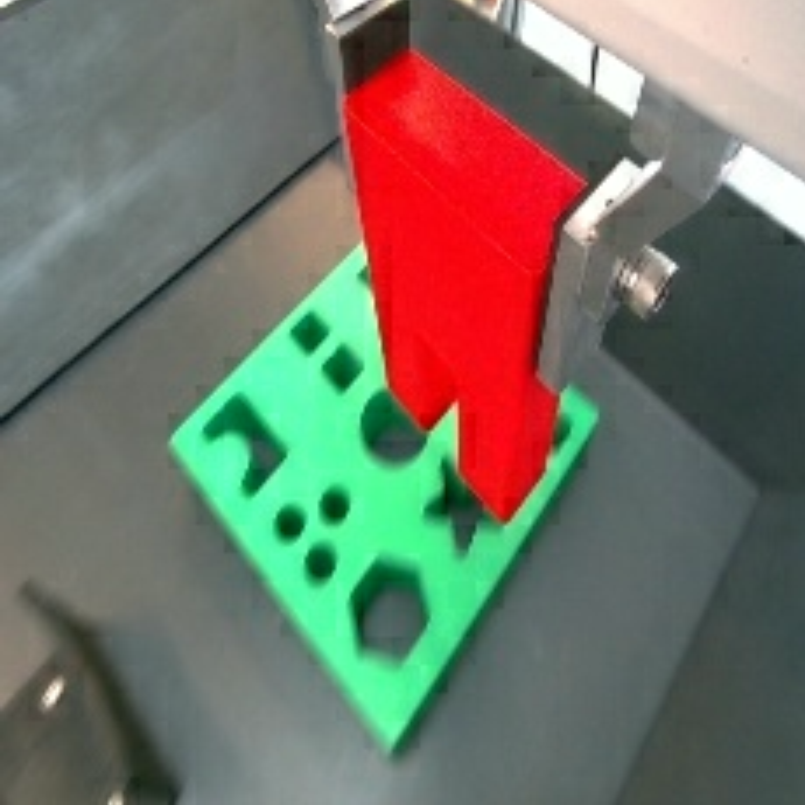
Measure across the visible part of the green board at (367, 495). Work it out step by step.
True size ≈ 23.5 cm
Endpoints: (216, 397), (500, 583)
Apparent size = √((500 - 216)² + (583 - 397)²) = 339 px
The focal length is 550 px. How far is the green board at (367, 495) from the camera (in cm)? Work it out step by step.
Depth = focal length · true size / apparent size = 550 · 23.5 / 339 = 38.1 cm
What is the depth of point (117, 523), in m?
0.424
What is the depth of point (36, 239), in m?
0.468
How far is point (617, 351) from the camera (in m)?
0.490
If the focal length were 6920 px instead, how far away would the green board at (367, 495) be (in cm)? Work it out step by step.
Depth = focal length · true size / apparent size = 6920 · 23.5 / 339 = 479.7 cm
